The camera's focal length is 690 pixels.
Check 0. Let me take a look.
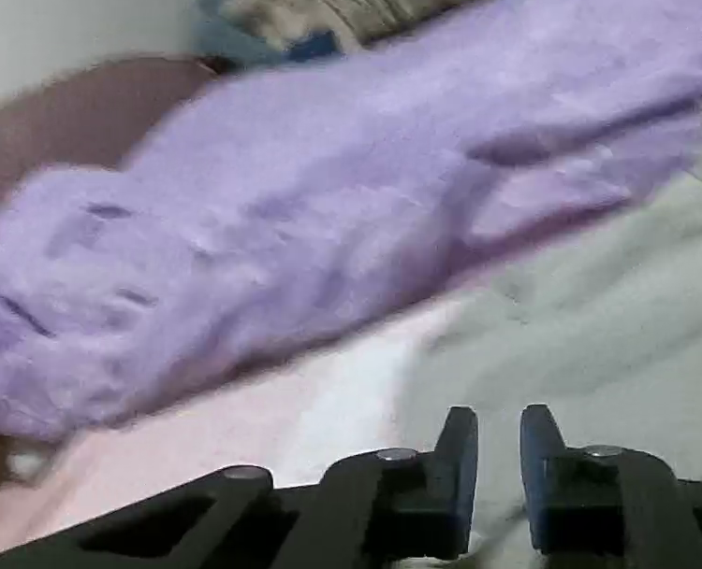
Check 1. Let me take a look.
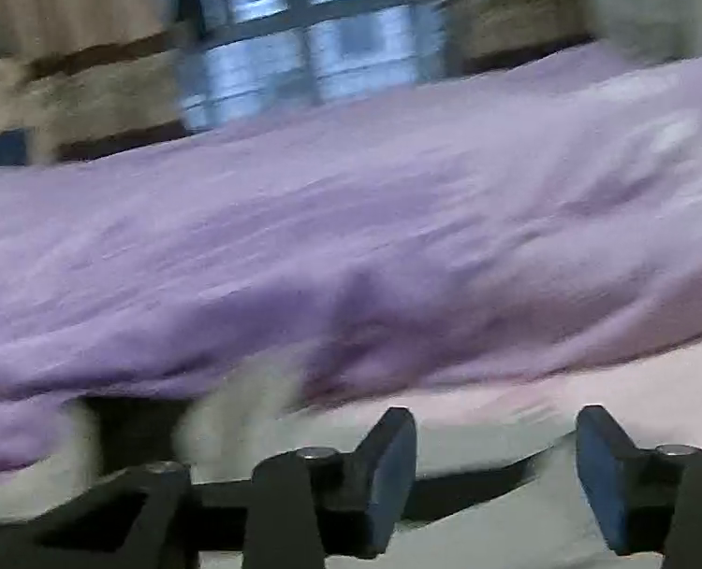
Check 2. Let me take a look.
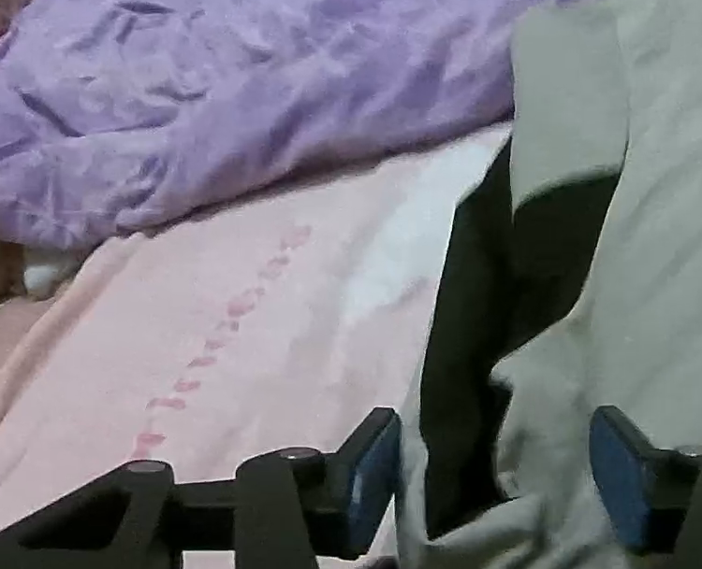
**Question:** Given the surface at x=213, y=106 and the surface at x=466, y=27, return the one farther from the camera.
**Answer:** The surface at x=213, y=106 is deeper.

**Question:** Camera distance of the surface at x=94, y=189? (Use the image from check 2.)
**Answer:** Roughly 26.5 in from the viewpoint.

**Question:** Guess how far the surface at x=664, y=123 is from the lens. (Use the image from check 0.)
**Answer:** Close to 17.8 in.

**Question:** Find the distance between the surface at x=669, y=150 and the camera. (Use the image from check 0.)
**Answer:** Somewhere near 17.3 in.

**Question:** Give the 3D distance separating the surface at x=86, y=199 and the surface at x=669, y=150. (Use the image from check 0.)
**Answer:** My estimate is 34.0 in.

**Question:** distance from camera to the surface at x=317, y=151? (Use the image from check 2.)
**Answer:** That's 22.2 in.

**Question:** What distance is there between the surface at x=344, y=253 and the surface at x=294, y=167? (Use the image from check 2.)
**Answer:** 6.1 in

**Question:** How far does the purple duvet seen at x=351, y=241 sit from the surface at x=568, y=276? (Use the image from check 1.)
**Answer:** Best guess: 7.0 in.

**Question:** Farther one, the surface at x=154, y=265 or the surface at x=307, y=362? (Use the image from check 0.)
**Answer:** the surface at x=154, y=265

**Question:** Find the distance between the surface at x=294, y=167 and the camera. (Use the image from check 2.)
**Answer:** Approximately 23.0 in.

